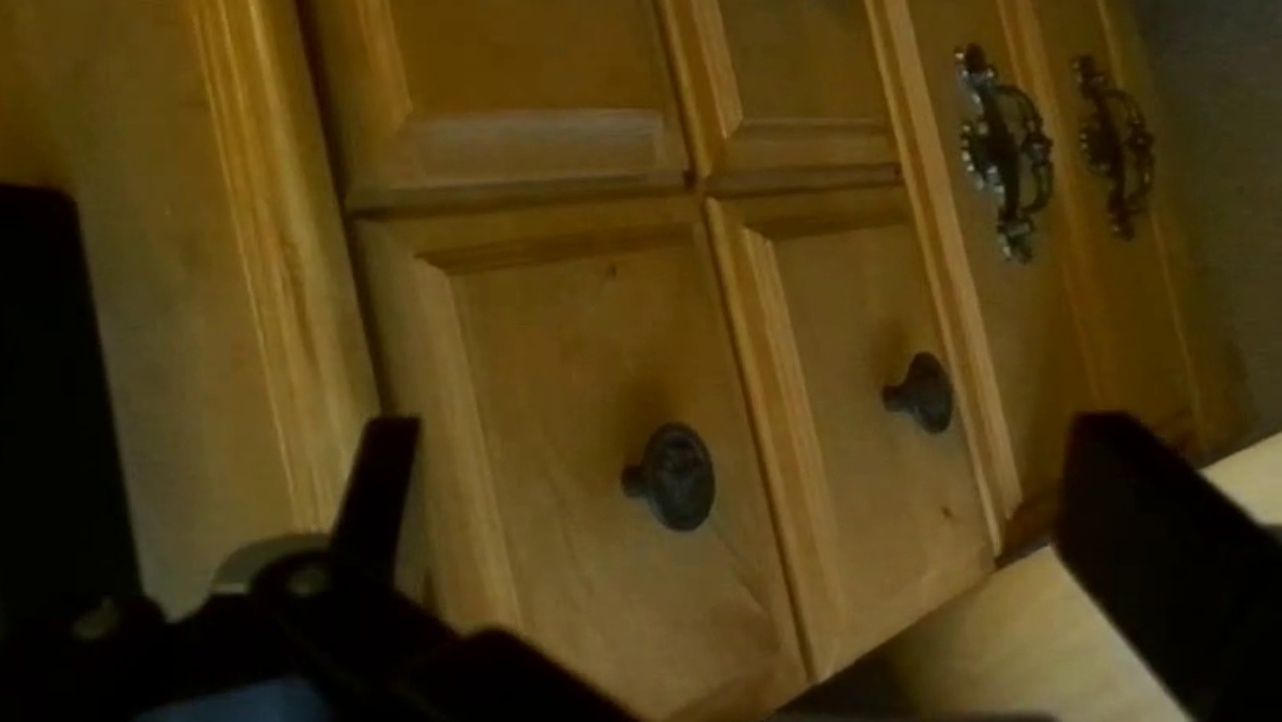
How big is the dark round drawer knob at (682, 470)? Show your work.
Real size ≈ 2.7 cm
Edge pixels: (650, 512), (704, 444)
Size in the image = sqrt((704 - 650)^2 + (512 - 444)^2) = 87 px
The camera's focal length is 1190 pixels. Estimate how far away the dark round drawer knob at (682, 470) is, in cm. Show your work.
Distance = focal length * real size / size in the image = 1190 * 2.7 / 87 = 36.9 cm
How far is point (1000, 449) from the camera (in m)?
0.518
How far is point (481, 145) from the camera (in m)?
0.338
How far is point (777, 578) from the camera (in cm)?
40.1
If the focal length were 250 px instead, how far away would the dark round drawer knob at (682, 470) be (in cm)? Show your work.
Distance = focal length * real size / size in the image = 250 * 2.7 / 87 = 7.8 cm
